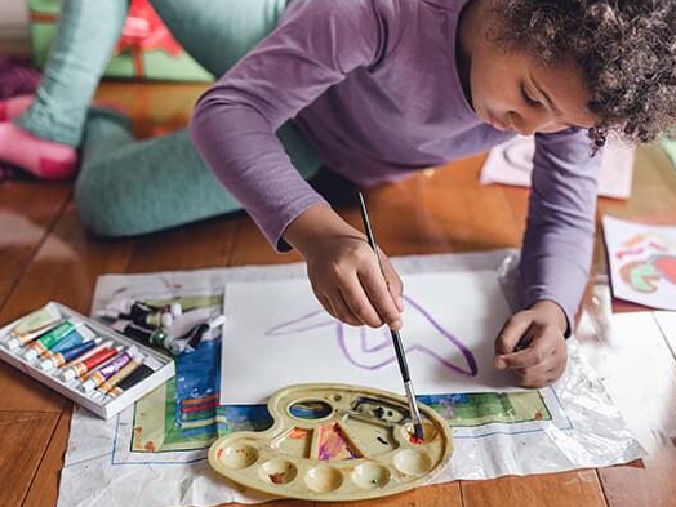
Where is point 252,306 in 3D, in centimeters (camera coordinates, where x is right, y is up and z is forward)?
(-9, -6, 81)

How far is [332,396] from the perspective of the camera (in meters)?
0.68

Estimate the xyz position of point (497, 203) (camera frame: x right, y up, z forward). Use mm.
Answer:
(223, 71, 1037)

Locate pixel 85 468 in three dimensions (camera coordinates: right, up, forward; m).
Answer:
(-0.21, -0.18, 0.62)

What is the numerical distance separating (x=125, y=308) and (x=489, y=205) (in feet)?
1.69

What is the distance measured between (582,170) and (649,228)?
20 cm

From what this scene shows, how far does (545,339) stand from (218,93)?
39 centimetres

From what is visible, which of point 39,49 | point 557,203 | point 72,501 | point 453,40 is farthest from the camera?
point 39,49

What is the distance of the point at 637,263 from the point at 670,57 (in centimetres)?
43

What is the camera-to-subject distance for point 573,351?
2.50ft

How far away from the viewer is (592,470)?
2.08ft

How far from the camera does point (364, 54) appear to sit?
2.35 ft

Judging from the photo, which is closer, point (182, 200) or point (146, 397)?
point (146, 397)

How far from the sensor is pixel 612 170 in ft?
3.66

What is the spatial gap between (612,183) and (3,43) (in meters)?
1.16

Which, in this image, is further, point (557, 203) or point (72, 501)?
point (557, 203)

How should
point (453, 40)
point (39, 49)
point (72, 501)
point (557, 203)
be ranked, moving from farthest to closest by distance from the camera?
point (39, 49) > point (557, 203) > point (453, 40) > point (72, 501)

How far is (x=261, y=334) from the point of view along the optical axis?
766 millimetres

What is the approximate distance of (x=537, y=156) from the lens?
86 centimetres

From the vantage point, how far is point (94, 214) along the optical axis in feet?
3.03

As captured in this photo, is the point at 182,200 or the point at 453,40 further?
the point at 182,200

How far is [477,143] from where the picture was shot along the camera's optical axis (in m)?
0.88

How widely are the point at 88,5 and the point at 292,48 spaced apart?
1.45ft
